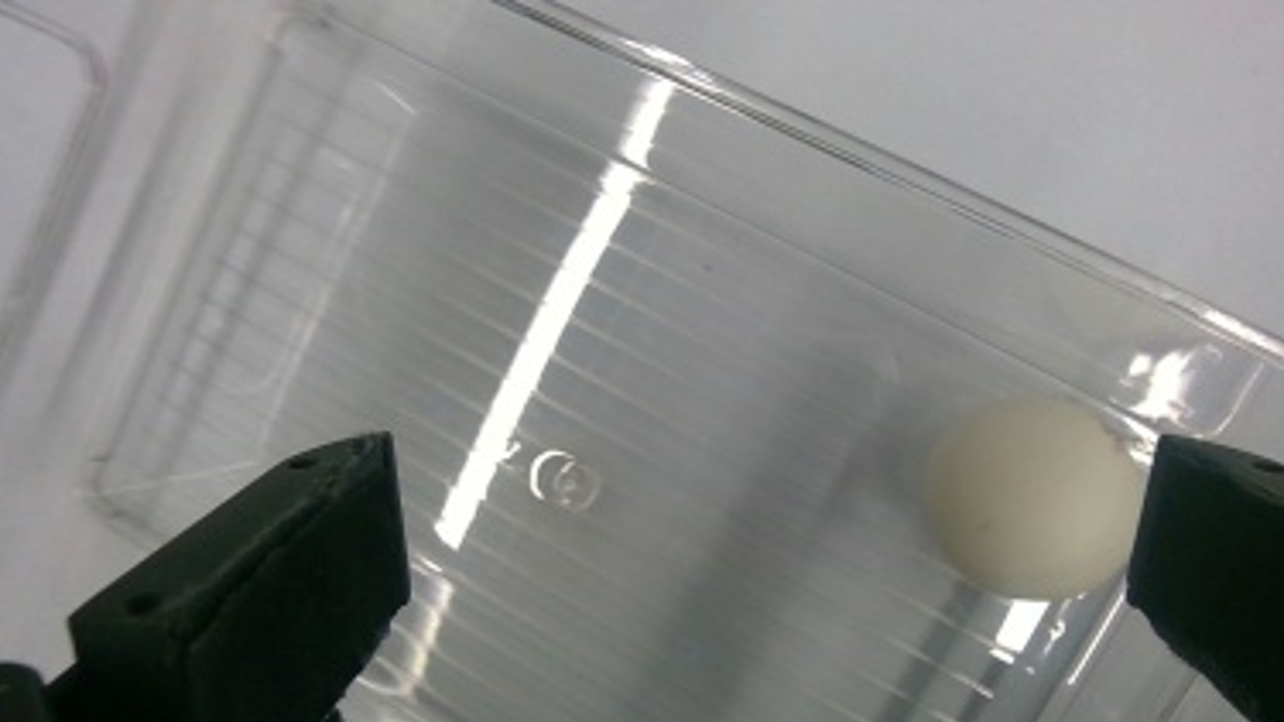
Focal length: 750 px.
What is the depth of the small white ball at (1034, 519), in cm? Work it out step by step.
Physical size: about 4.8 cm
Endpoints: (1034, 398), (1034, 600)
Size in pixels = 600 - 398 = 202 px
Distance = focal length * physical size / size in pixels = 750 * 4.8 / 202 = 17.8 cm
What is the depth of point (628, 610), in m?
0.192
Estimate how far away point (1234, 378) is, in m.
0.170
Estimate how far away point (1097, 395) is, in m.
0.174
